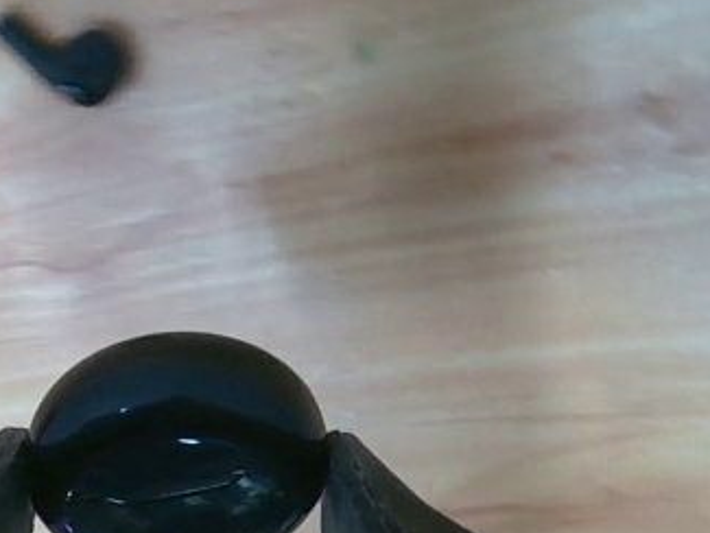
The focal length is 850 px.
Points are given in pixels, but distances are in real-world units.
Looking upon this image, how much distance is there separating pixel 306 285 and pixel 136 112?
0.055 meters

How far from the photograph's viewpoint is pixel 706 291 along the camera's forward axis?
0.604 feet

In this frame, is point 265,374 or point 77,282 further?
point 77,282

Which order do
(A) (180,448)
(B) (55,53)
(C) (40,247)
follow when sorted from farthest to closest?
(C) (40,247), (B) (55,53), (A) (180,448)

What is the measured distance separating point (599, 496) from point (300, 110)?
0.372 feet

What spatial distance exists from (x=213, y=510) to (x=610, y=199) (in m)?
0.103

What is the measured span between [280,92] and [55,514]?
0.099 meters

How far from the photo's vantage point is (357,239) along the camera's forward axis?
0.191 meters

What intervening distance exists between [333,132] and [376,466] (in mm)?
81

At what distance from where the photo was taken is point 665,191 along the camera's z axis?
7.00 inches

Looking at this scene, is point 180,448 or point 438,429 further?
point 438,429

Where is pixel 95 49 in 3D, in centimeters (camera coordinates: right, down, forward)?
(-5.5, -4.6, 17.8)

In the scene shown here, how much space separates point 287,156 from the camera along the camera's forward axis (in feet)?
0.612

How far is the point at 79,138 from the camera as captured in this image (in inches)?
7.57

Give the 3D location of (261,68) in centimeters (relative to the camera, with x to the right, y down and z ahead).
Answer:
(-2.0, -4.1, 18.0)

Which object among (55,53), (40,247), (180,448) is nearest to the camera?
(180,448)

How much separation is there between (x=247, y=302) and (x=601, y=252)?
0.078m

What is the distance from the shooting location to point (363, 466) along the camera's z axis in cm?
12.5

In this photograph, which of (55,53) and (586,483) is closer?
(55,53)

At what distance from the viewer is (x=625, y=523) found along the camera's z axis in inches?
8.18

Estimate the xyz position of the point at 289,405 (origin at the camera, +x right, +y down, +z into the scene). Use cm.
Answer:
(-1.0, 2.1, 12.7)

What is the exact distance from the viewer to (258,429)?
0.397ft

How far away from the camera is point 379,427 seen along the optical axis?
0.686 ft
